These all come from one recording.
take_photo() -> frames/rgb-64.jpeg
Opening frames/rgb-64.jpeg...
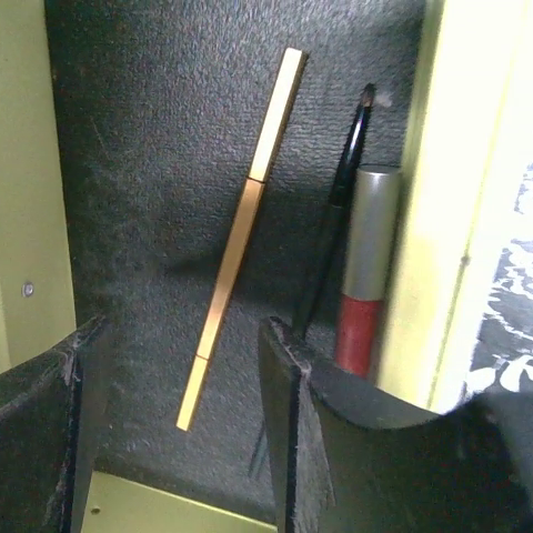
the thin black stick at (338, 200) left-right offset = 0.05 m to the right
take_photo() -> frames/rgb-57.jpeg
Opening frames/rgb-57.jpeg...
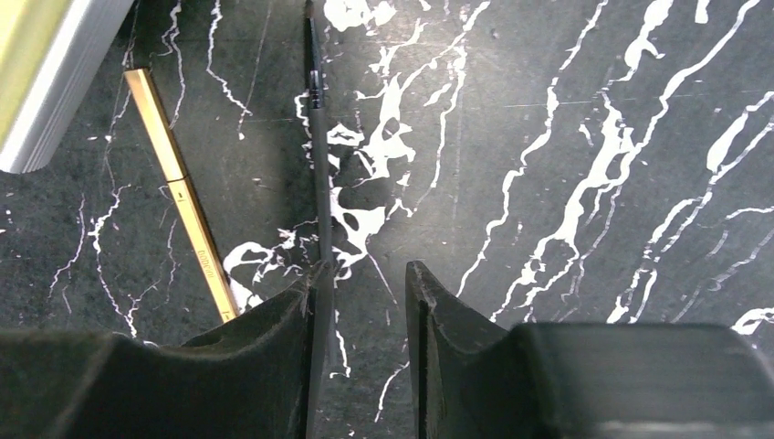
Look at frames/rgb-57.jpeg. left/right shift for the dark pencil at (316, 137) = 0.02 m to the left
